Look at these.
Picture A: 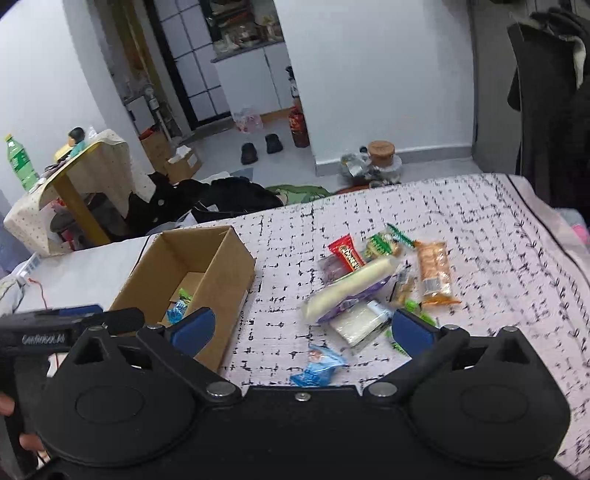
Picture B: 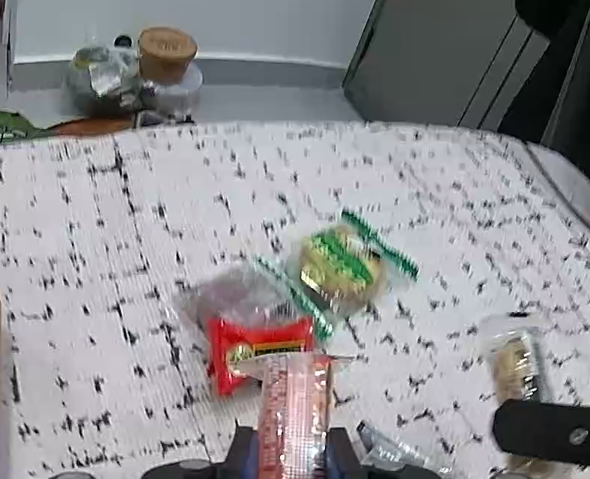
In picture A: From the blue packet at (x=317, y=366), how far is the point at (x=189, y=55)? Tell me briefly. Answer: Just about 3.32 m.
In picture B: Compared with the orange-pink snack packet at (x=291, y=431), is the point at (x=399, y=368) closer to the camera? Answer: No
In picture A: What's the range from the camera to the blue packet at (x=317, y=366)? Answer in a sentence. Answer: That's 0.27 m.
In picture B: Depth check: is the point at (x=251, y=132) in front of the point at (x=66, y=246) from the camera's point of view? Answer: No
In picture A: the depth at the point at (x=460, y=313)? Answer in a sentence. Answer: It's about 0.29 m away.
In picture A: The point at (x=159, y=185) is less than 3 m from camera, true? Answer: Yes
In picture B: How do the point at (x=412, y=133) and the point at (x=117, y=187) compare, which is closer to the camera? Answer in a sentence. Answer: The closer one is the point at (x=117, y=187).
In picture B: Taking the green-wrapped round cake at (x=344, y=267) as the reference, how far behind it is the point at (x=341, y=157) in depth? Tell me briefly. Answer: 0.10 m farther.
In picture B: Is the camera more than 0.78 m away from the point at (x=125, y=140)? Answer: No
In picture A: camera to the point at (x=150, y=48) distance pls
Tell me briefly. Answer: Estimated at 2.21 m.
